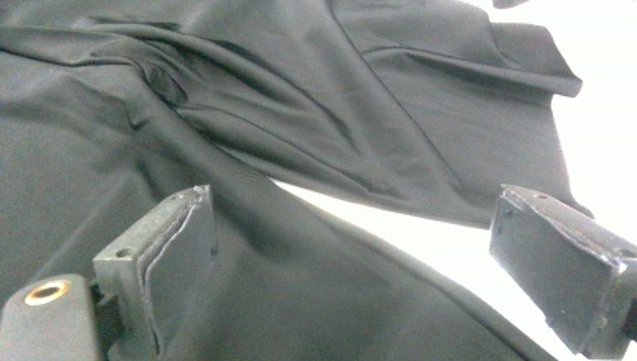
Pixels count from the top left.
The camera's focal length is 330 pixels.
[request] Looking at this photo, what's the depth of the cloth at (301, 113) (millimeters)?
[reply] Its depth is about 175 mm.
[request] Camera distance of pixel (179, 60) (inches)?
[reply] Somewhere near 7.1 in.
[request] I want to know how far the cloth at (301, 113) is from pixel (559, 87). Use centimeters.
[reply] It's about 17.4 cm.
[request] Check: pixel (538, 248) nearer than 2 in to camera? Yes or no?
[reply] No
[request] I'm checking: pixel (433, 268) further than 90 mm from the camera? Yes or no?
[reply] Yes
